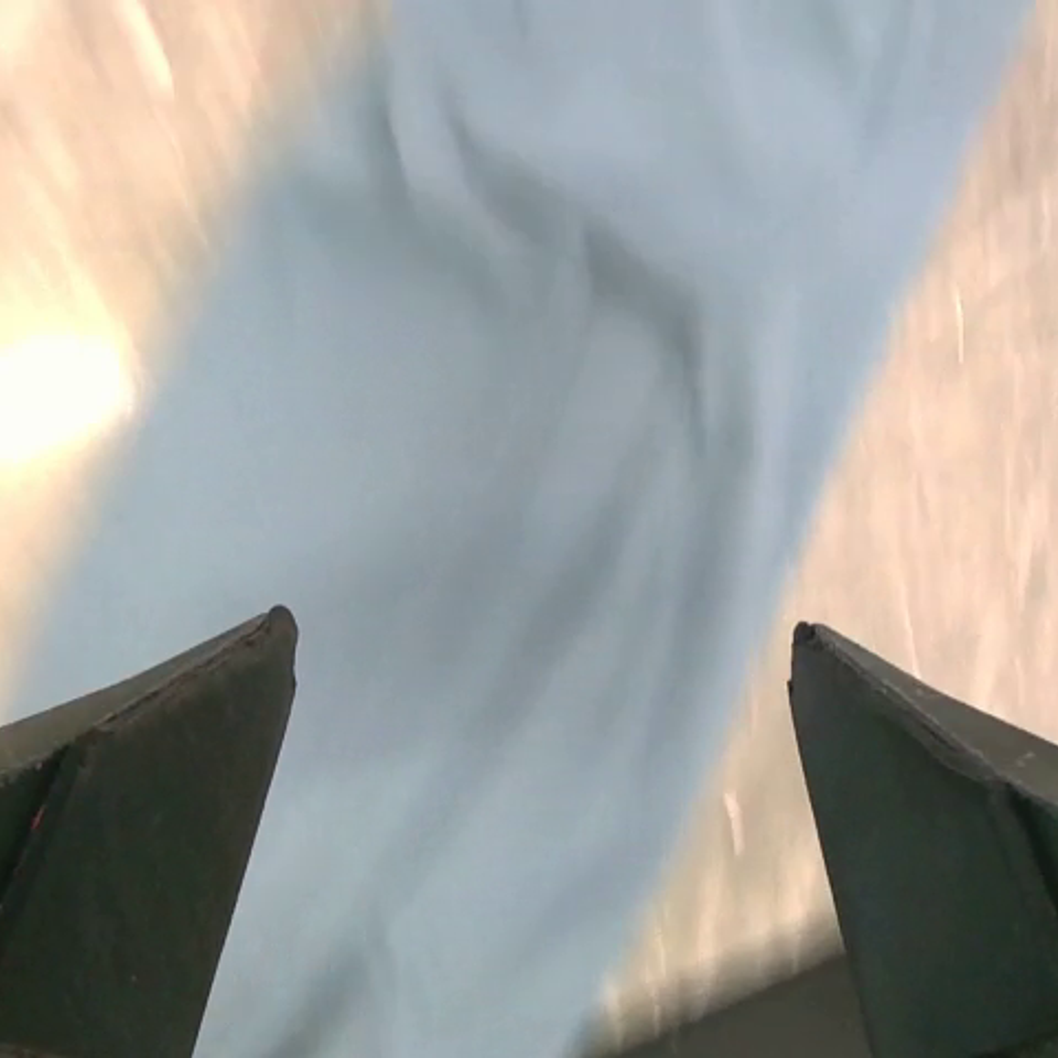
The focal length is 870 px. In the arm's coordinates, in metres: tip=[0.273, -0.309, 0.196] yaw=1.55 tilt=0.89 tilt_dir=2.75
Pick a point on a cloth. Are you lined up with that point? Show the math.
Cloth: pixel (530, 336)
Going straight down, the gripper lands at: (355, 549)
Error right in the picture ≈ 0.066 m
Error up in the picture ≈ 0.082 m
Picture right, in the arm's axes = (cos(yaw), sin(yaw)) = (cos(1.55), sin(1.55)) = (0.021, 1.000)
Picture up, in the arm's axes = (-sin(yaw), cos(yaw)) = (-1.000, 0.021)
Move = error right × picture right + error up × picture up = 0.066 × (0.021, 1.000) + 0.082 × (-1.000, 0.021) = (-0.081, 0.068) m
Goal = tip + move = (0.273, -0.309) + (-0.081, 0.068) = (0.192, -0.241) m
Length of the move = √((-0.081)² + 0.068²) = 0.106 m
Lined up (within 0.02 m)? 0.106 ≥ 0.02, so no
